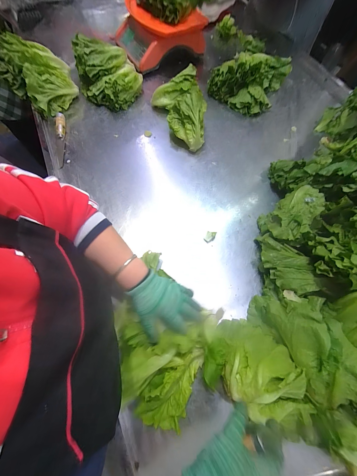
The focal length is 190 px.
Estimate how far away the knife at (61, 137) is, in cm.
60.6
